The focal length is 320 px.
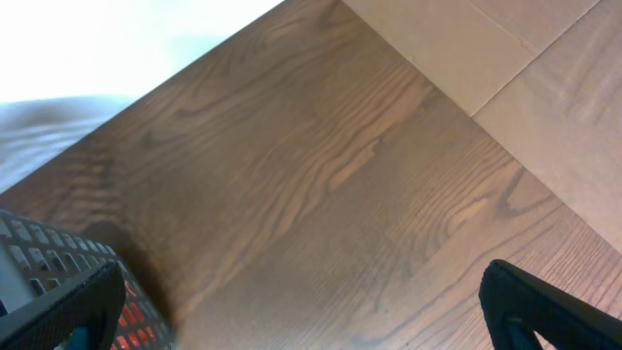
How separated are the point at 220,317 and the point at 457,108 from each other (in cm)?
52.3

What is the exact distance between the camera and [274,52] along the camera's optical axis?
591mm

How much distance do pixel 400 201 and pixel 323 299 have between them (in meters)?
0.197

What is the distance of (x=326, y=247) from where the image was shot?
0.495m

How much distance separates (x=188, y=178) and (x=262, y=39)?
0.974ft

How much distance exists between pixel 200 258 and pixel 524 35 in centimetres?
54.2

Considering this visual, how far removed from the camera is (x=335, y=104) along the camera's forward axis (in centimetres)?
56.2

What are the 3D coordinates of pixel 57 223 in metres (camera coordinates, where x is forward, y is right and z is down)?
(0.507, -0.407, 0.080)

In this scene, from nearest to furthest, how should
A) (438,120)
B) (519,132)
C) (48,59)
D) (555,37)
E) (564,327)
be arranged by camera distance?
(564,327) → (555,37) → (48,59) → (519,132) → (438,120)

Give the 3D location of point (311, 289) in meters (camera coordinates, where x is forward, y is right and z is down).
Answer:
(0.478, 0.005, 0.175)

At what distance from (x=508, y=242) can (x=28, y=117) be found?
747mm

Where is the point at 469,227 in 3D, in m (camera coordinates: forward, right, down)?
(0.502, 0.259, 0.087)

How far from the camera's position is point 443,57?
20.20 inches

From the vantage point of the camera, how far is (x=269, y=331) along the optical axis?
46.2cm

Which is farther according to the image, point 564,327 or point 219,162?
point 219,162

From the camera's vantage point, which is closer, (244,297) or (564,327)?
(564,327)

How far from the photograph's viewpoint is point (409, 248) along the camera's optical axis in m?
0.494

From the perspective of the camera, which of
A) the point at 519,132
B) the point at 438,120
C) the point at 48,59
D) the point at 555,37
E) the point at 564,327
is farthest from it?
the point at 438,120

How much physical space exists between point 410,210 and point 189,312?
377mm

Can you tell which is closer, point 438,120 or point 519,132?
point 519,132

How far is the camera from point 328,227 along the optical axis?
50.3 centimetres

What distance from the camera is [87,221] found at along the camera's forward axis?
508 millimetres

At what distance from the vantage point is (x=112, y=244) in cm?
49.7
